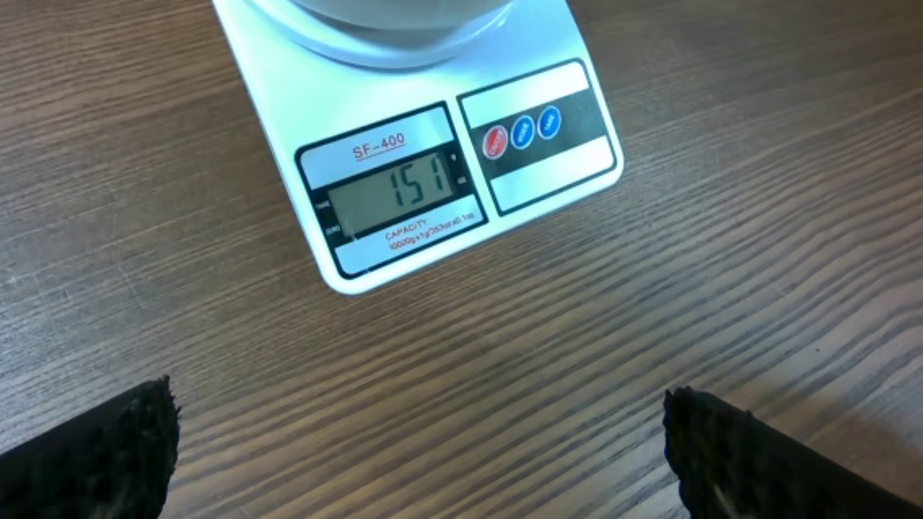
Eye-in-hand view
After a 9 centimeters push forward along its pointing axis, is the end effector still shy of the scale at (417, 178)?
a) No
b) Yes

b

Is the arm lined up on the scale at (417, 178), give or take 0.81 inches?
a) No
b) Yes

b

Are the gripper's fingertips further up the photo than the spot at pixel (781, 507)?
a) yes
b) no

a

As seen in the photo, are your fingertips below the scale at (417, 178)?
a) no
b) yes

b

